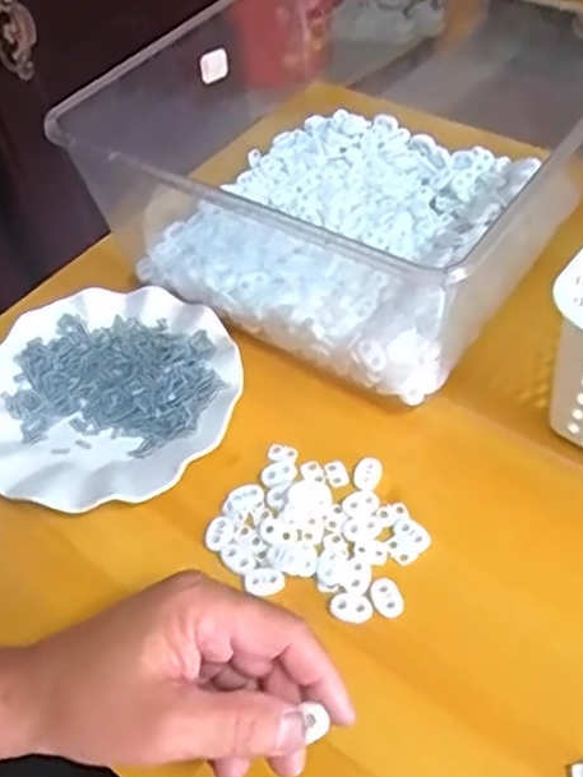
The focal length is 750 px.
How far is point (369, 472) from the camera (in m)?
0.46
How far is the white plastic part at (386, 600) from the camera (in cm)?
41.5
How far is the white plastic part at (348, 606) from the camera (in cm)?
41.5
